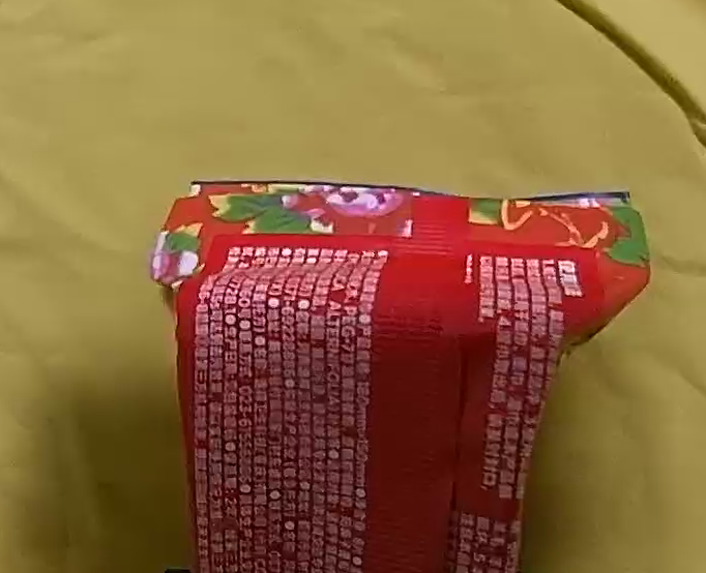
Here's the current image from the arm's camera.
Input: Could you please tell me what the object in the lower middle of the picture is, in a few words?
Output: A red packet with printed text
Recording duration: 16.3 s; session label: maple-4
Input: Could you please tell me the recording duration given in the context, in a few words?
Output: 16.3 s
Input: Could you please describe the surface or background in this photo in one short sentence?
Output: The background is a yellowish, slightly wrinkled cloth-like surface.
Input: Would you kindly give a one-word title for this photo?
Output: Packaging
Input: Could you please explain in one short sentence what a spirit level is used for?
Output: A spirit level is used to check whether a surface is perfectly horizontal or vertical.
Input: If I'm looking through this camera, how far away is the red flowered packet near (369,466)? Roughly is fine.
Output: 8 cm
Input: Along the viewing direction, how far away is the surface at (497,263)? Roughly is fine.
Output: 8 cm
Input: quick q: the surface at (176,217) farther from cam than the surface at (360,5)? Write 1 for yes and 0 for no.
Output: 0
